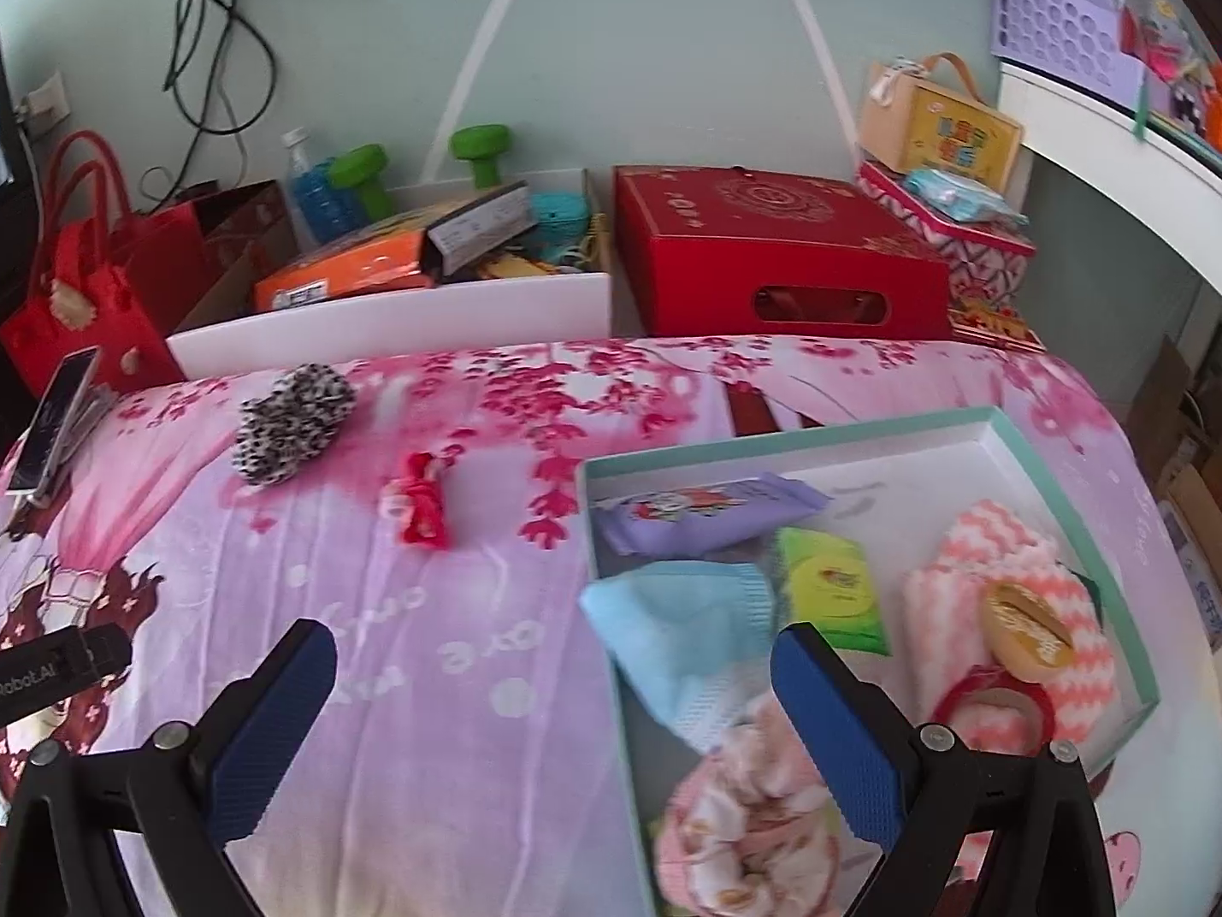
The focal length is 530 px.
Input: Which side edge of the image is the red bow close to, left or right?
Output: left
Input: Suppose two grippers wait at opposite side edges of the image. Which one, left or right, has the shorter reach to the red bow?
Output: left
